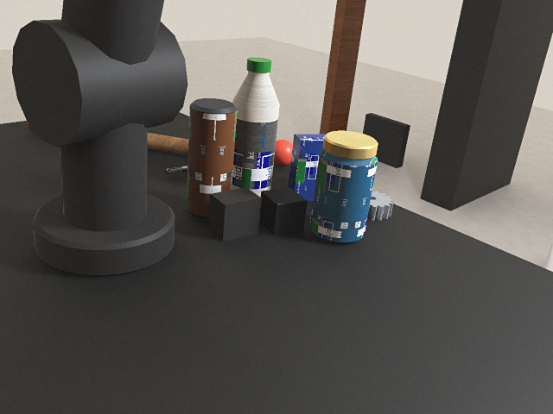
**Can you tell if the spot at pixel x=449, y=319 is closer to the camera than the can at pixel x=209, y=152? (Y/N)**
Y

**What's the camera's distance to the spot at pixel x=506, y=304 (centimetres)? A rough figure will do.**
58

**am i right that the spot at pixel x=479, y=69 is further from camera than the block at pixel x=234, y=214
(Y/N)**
Y

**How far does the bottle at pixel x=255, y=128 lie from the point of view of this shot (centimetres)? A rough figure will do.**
71

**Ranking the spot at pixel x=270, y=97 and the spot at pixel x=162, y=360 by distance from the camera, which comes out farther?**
spot at pixel x=270, y=97

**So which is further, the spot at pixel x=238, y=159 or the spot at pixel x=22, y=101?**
spot at pixel x=238, y=159

